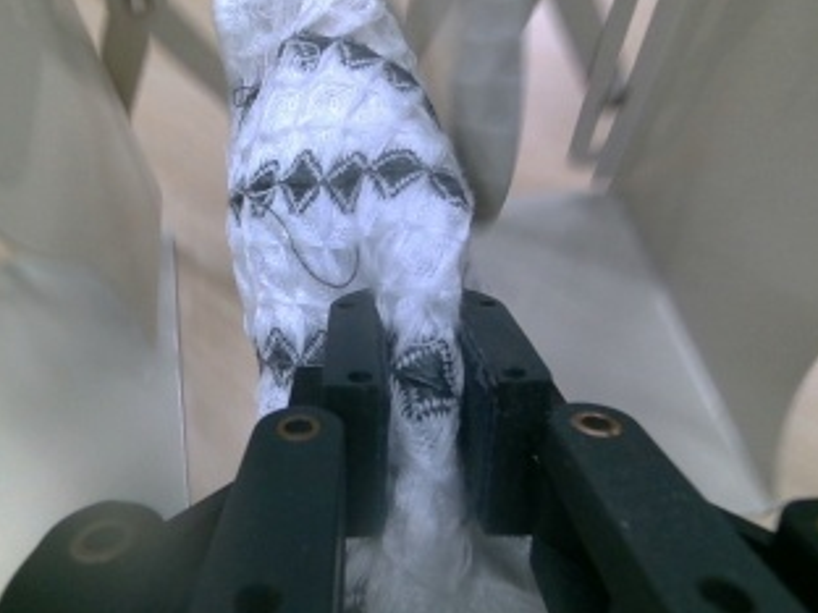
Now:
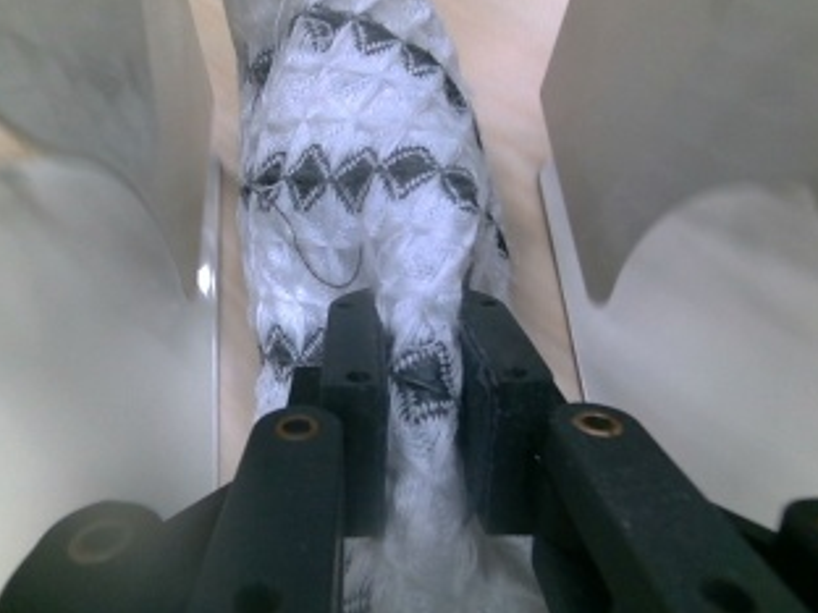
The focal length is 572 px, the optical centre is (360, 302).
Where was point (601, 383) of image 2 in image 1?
hidden
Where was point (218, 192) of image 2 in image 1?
[174, 267]
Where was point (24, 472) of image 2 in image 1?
[43, 492]
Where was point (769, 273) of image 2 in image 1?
[597, 285]
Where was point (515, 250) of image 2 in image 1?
hidden
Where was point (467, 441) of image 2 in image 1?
on the gripper
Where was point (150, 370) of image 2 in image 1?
[132, 408]
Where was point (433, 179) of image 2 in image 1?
moved
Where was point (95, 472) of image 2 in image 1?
[96, 487]
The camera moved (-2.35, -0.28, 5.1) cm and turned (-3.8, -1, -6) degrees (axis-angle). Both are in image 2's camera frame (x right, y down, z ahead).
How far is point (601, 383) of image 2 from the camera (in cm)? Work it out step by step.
In image 1: hidden, so can't triangulate
Depth by eye: about 14.6 cm
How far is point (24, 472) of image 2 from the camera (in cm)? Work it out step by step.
In image 1: (43, 492)
Lens distortion: small
Without the rotation = (43, 492) rotated by (3.8, 1, 6) degrees = (46, 417)
Disparity in y = 417 - 472 = -55 px
Pixels from centre = 417 - 302 = 115 px
Depth = (focal length * move down - pixels from centre * move ahead) / disparity = (572 * (-0.28) - 115 * 5.1) / (-55) = (-160.16 - 586.5) / (-55) = -746.66 / (-55) = 13.6 cm
